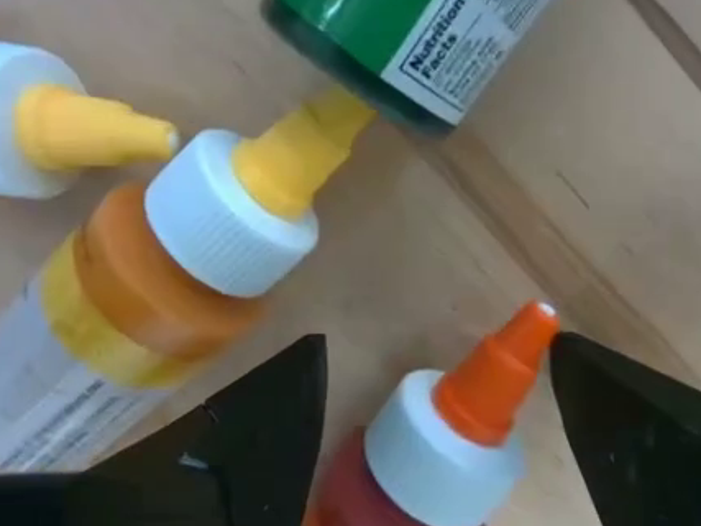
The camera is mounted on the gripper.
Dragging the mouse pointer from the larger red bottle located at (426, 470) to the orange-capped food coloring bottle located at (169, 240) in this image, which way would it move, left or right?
left

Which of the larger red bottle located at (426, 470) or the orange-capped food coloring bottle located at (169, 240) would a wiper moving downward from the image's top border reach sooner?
the orange-capped food coloring bottle

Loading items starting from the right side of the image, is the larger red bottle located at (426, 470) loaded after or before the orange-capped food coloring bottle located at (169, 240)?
before

